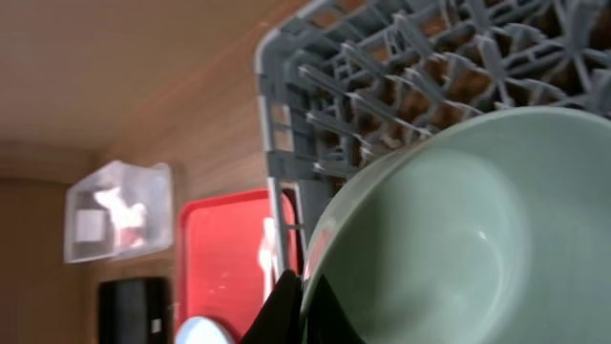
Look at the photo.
Query: which is nearer, the point at (146,115) or the point at (168,231)
Result: The point at (168,231).
Query: What's the distance from my viewpoint to the point at (532,247)?
Result: ~4.8 inches.
Query: How far from the camera would you say the point at (81,162) is?
Result: ~39.9 inches.
Query: Would you say the point at (579,311) lies more than 8 inches from where the camera is? Write 1 for yes and 0 for no.
Result: 0
Query: If I'm looking through this camera, how far away is the point at (139,32)?
Result: ~20.4 inches.
Query: From the camera, how far is the point at (162,232)?
Result: ~25.3 inches.
Query: How far apart, point to point, are the point at (81,162) and the point at (139,32)?
Result: ~27.7 inches.
